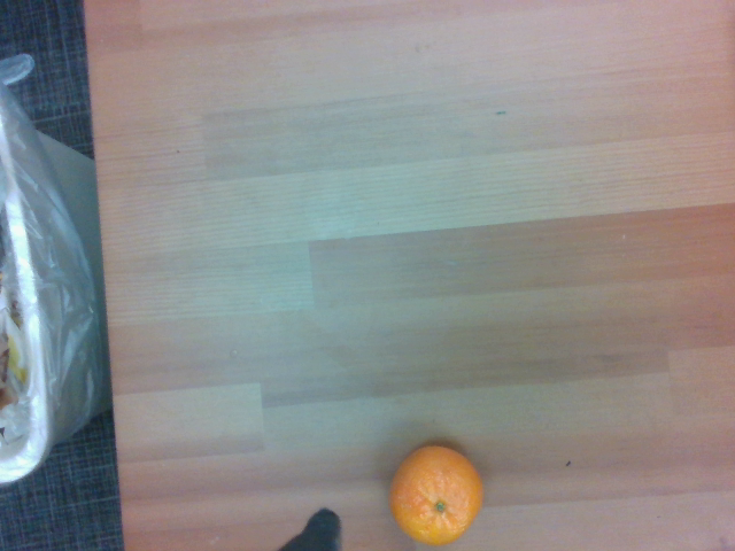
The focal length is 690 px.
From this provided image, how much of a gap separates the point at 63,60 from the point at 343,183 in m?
0.859

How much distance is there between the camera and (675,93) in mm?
412

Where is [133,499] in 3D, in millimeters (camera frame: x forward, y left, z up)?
(413, 138, -136)

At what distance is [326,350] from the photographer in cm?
41.1

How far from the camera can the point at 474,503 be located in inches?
14.74

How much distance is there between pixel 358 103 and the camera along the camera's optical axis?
0.417 metres

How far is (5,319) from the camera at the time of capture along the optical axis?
19.76 inches

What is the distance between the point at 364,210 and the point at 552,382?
0.149 m

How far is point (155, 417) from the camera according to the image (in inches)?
16.29

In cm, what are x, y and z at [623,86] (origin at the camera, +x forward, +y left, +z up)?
(41.3, -14.9, 10.7)

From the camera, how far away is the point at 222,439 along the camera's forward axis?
1.350 feet

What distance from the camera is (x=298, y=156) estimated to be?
0.417 m

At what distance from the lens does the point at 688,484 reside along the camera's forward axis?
1.315 ft

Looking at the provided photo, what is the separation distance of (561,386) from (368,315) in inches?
4.69

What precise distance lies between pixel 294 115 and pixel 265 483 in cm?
21.9

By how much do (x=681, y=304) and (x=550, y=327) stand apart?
0.076 m

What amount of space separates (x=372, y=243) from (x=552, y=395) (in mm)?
137

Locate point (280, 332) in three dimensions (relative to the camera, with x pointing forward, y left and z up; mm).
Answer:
(413, 52, -38)
